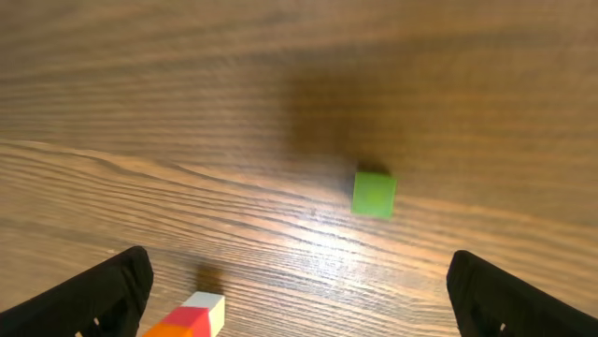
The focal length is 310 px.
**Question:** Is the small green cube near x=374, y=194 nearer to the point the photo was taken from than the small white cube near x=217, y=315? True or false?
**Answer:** True

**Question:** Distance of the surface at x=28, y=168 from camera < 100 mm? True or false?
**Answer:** False

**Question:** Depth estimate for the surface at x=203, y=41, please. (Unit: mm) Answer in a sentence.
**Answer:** The surface at x=203, y=41 has a depth from the camera of 237 mm.

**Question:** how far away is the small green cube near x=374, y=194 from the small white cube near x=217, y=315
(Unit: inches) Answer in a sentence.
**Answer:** Between the small white cube near x=217, y=315 and the small green cube near x=374, y=194, the distance is 6.0 in.

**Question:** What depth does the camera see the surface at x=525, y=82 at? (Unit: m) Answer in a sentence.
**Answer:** Relative to the camera, the surface at x=525, y=82 sits at a depth of 0.199 m.

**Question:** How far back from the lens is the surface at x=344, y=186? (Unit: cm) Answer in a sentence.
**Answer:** Seen from the camera, the surface at x=344, y=186 lies at a depth of 22.5 cm.

